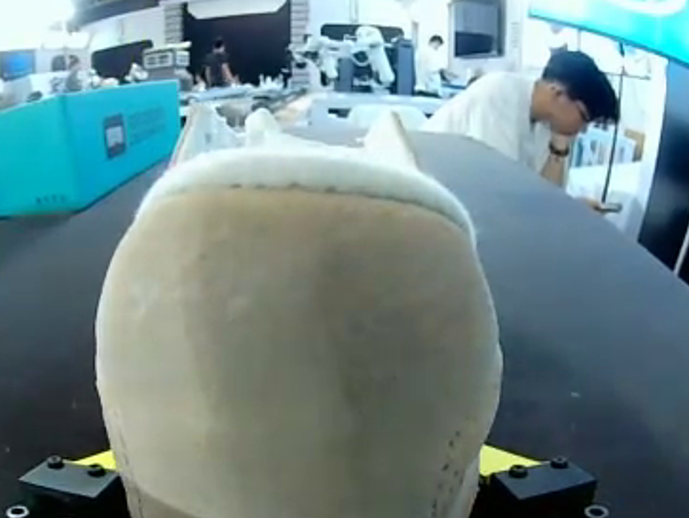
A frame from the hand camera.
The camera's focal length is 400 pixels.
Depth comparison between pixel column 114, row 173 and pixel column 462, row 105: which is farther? pixel column 462, row 105
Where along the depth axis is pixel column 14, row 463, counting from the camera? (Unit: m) 0.109 m
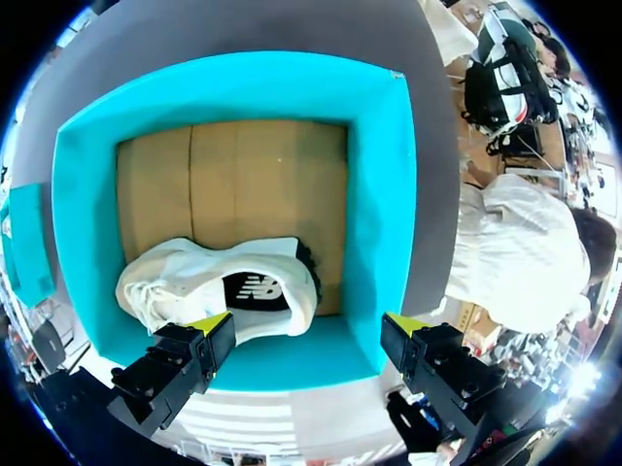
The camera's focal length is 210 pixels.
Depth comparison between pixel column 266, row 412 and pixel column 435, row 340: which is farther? pixel column 266, row 412
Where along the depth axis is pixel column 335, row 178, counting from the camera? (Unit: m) 0.263 m
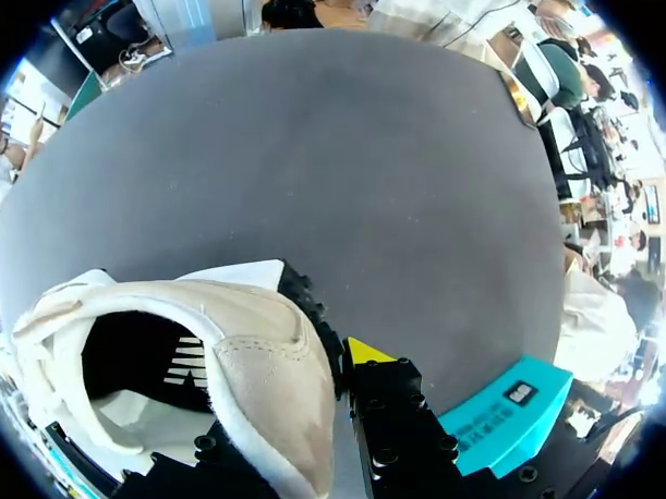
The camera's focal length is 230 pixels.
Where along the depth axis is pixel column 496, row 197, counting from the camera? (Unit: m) 0.293 m
